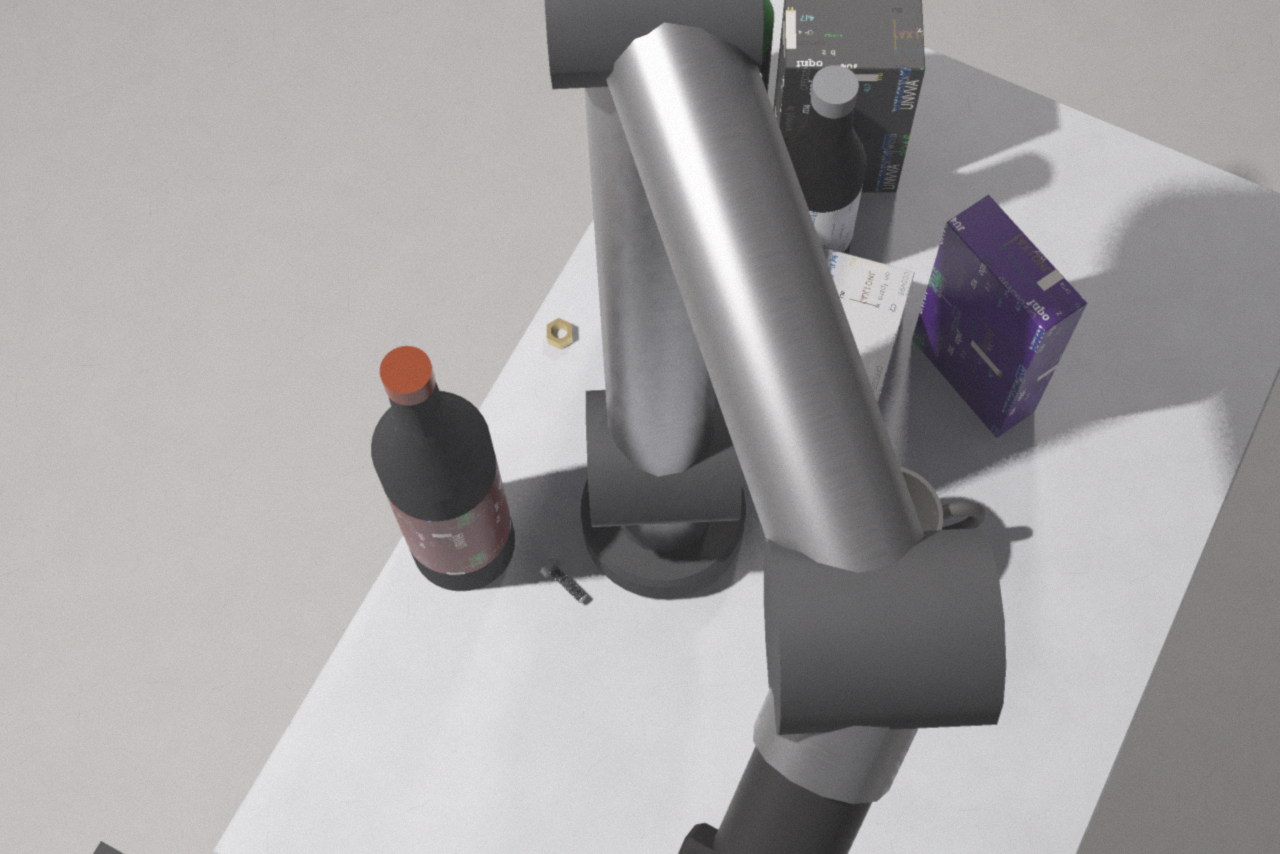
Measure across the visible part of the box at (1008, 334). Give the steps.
Real span ≈ 11.9 cm
Opposite edges: (937, 255), (1049, 378)
Span in pixels = √((1049 - 937)² + (378 - 255)²) = 166 px
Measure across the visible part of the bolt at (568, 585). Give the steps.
Real span ≈ 3.8 cm
Opposite edges: (546, 563), (583, 600)
Span in pixels = √((583 - 546)² + (600 - 563)²) = 52 px
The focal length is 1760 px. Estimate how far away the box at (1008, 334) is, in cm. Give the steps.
Distance = focal length · real span / span in pixels = 1760 · 11.9 / 166 = 126.2 cm
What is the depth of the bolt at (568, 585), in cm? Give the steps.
Distance = focal length · real span / span in pixels = 1760 · 3.8 / 52 = 128.6 cm
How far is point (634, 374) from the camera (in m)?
1.03
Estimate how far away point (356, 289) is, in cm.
229.0
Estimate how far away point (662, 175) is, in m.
0.79
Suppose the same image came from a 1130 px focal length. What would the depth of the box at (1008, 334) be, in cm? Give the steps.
Distance = focal length · real span / span in pixels = 1130 · 11.9 / 166 = 81.0 cm
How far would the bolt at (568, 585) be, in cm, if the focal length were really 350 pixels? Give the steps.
Distance = focal length · real span / span in pixels = 350 · 3.8 / 52 = 25.6 cm
